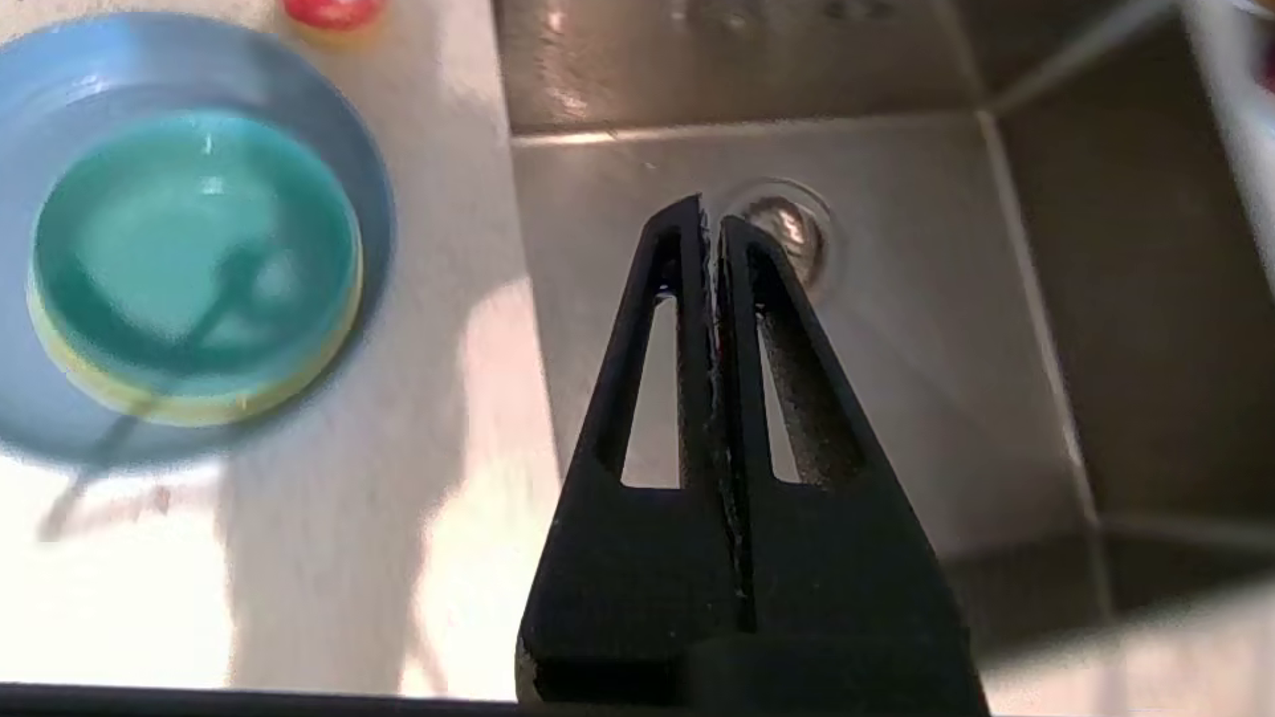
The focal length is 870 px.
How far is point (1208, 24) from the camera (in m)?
0.629
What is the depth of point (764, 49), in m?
0.616
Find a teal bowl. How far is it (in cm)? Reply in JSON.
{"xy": [196, 260], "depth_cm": 35.8}
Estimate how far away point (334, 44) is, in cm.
42.6
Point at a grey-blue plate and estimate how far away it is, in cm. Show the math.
Location: (108, 72)
Endpoints: (128, 13), (128, 467)
Apparent size = 467 − 13 = 454 px
Physical size ≈ 19.8 cm
Distance from the camera = focal length × physical size / apparent size = 870 × 19.8 / 454 = 37.9 cm
